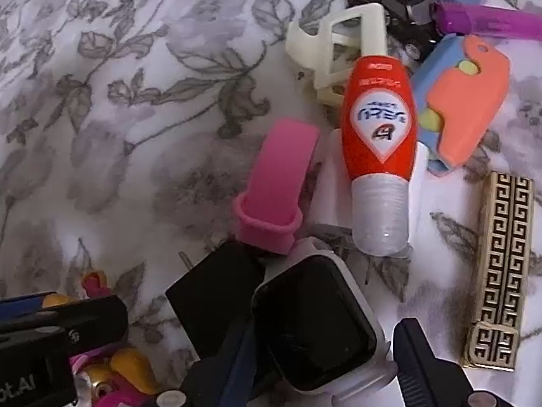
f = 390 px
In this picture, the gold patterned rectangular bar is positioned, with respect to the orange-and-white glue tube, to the right.
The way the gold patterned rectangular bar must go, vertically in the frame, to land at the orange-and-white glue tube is up.
